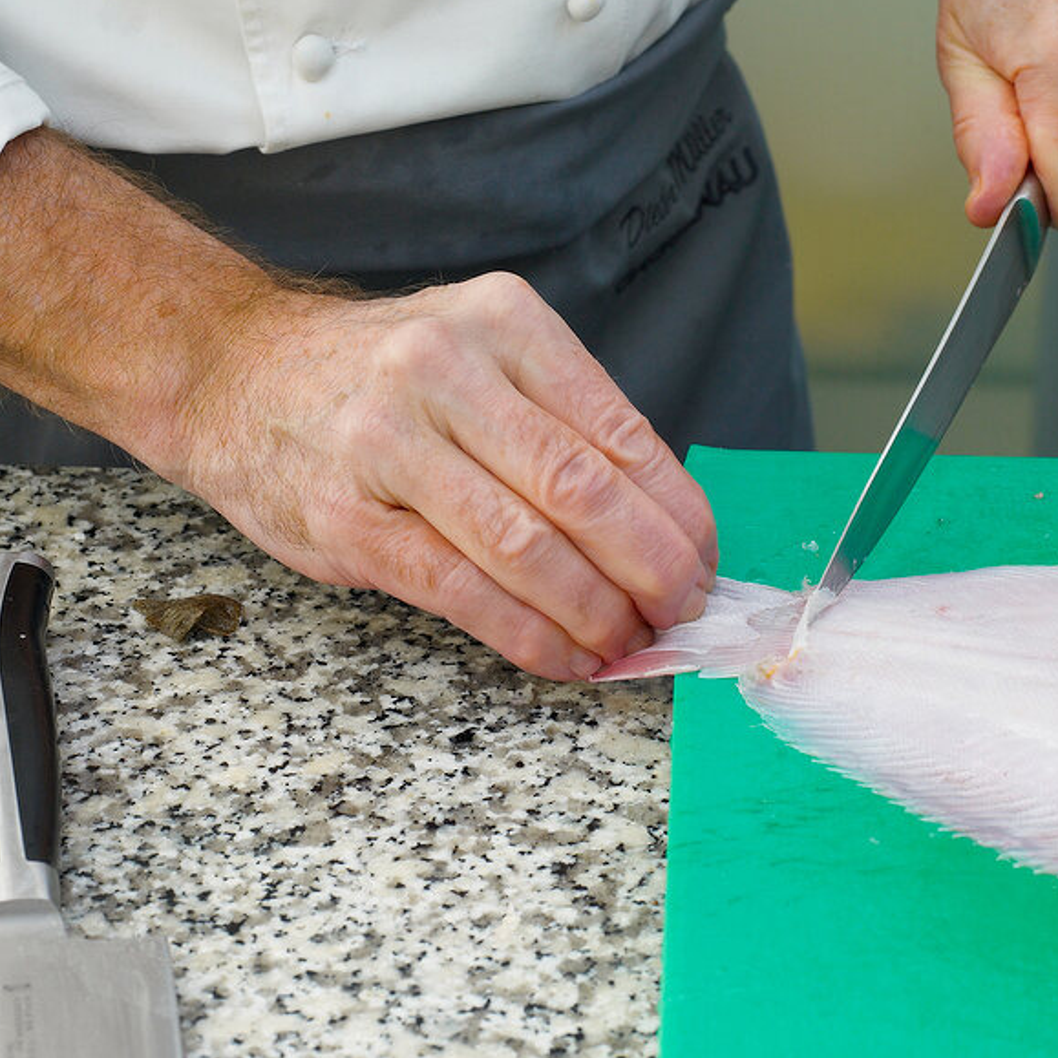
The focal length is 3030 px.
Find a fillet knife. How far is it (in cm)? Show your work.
Position in the image: (940, 386)
Opposite edges: (799, 636), (1040, 185)
Apparent size = sqrt((1040 - 799)**2 + (636 - 185)**2) = 511 px
Actual size ~ 15.7 cm
Depth = focal length * actual size / apparent size = 3030 * 15.7 / 511 = 93.1 cm
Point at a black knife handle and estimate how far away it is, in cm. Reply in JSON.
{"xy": [0, 733], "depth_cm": 80.7}
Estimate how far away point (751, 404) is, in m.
1.26
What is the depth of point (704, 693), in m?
0.86
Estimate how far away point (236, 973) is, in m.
0.78
